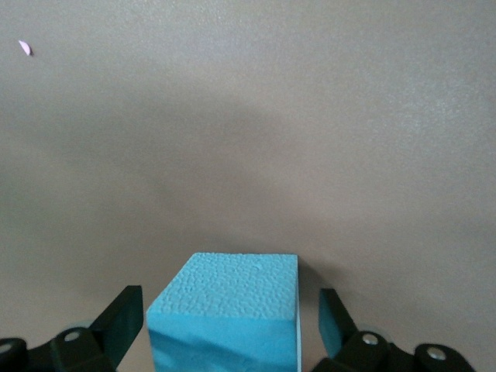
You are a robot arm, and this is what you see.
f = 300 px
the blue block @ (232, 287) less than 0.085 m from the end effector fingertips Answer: yep
